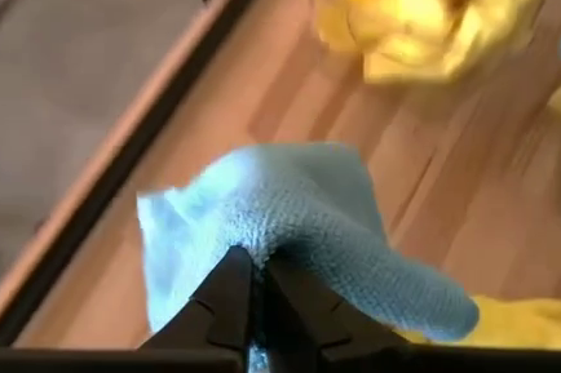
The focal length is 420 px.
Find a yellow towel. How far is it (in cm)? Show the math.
Location: (394, 17)
Endpoints: (316, 21), (530, 21)
Size in the image = 530 - 316 = 214 px
Physical size ~ 17.5 cm
Depth = focal length * physical size / size in the image = 420 * 17.5 / 214 = 34.3 cm
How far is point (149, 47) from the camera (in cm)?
151.1
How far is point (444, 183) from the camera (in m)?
0.361
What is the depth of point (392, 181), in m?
0.367
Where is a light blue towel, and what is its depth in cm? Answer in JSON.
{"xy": [283, 211], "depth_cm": 10.3}
